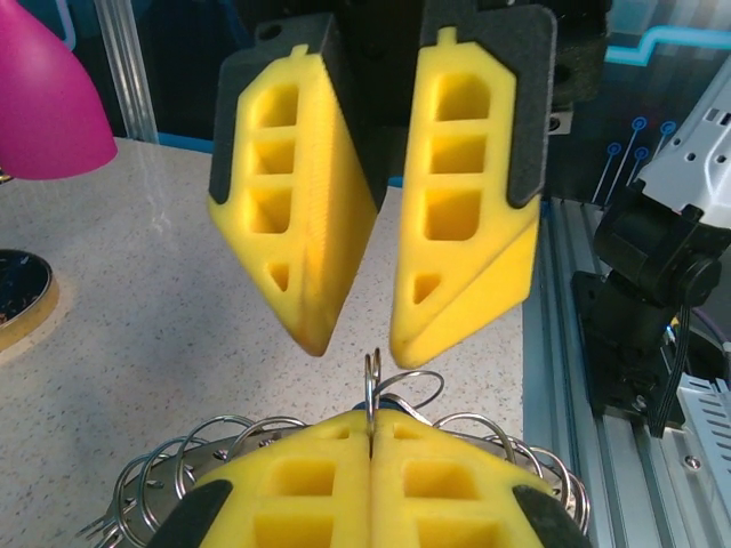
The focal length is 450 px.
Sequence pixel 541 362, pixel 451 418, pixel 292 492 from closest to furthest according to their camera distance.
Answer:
1. pixel 292 492
2. pixel 451 418
3. pixel 541 362

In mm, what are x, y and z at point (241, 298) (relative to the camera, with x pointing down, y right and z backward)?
(25, -125, -447)

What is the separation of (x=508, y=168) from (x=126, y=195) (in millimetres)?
638

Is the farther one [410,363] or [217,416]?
[217,416]

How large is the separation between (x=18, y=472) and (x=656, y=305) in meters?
0.49

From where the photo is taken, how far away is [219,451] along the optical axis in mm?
281

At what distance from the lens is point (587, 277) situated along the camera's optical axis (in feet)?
1.65

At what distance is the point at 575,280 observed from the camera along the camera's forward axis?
50.0 centimetres

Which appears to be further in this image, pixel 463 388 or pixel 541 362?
pixel 541 362

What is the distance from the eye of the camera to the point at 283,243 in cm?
9.2

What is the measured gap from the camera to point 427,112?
87mm

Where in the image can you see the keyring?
(374,383)

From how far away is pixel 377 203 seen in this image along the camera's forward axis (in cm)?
14.6

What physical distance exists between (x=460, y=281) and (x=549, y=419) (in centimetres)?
32.6

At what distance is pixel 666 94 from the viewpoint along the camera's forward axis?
57.4cm

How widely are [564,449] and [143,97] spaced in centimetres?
82.4

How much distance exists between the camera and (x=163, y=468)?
0.886 ft

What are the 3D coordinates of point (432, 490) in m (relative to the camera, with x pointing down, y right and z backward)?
(0.036, 0.011, -0.073)
